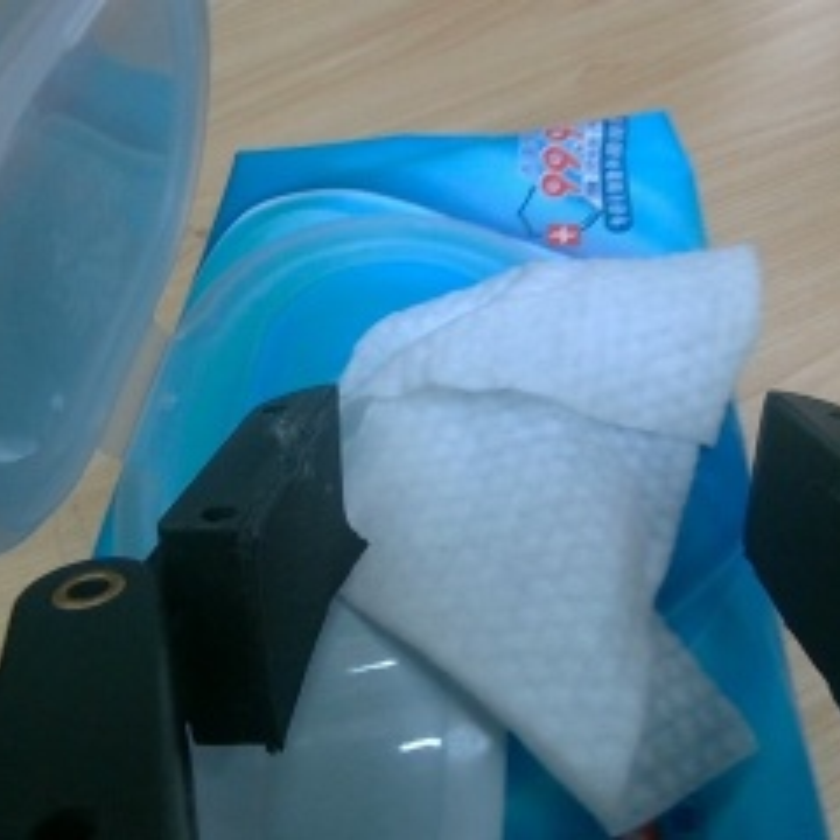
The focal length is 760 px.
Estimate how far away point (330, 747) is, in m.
0.082
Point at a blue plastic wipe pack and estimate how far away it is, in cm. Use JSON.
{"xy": [362, 225], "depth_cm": 15.6}
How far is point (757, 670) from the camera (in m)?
0.111
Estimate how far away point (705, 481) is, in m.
0.118
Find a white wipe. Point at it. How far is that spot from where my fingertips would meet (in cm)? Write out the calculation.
Where the fingertips would meet: pixel (544, 471), depth ≈ 11.4 cm
White wipe: pixel (537, 390), depth ≈ 10.0 cm
Forward = object depth - fingertip depth = 10.0 - 11.4 = -1.4 cm
Right of the fingertips ≈ -0.2 cm
Down from the fingertips ≈ -1.1 cm
Total distance = √(forward² + right² + down²) = √((-1.4)² + (-0.2)² + (-1.1)²) = 1.8 cm
